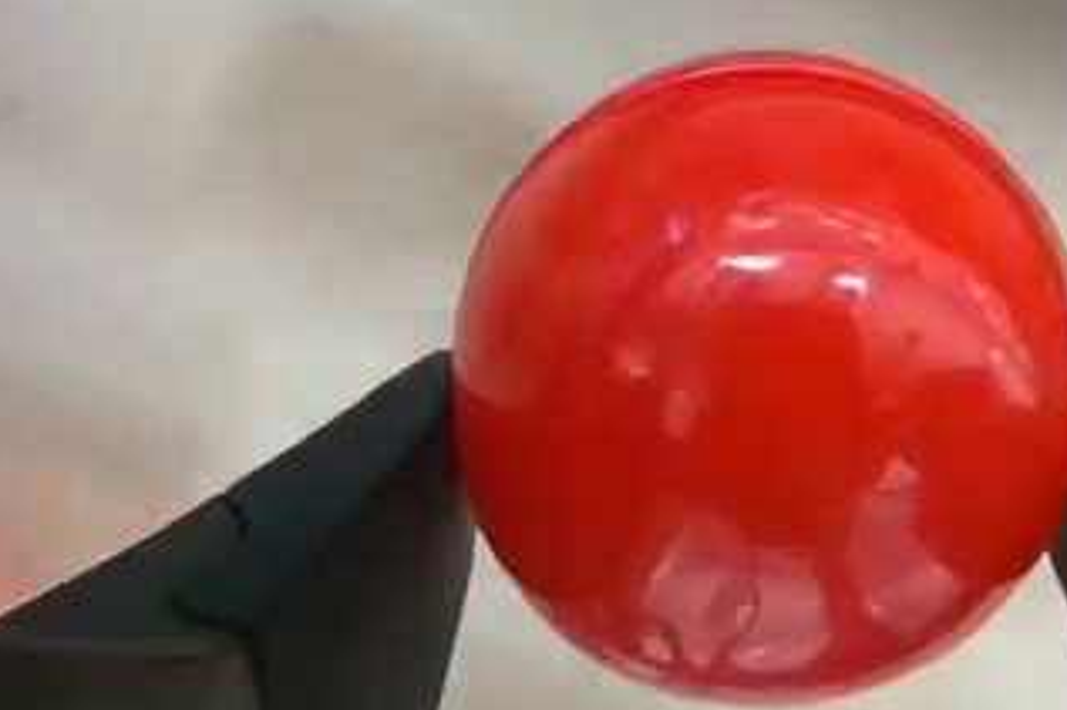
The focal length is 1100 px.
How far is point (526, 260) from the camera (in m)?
0.088
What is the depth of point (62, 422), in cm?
17.0
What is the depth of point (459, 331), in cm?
9.4
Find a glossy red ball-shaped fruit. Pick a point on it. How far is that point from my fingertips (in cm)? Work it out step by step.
Where the fingertips would meet: pixel (784, 400), depth ≈ 10.9 cm
Glossy red ball-shaped fruit: pixel (775, 371), depth ≈ 8.0 cm
Forward = object depth − fingertip depth = 8.0 − 10.9 = -2.9 cm
Right of the fingertips ≈ -0.3 cm
Down from the fingertips ≈ -0.7 cm
Distance = √(forward² + right² + down²) = √((-2.9)² + (-0.3)² + (-0.7)²) = 3.0 cm
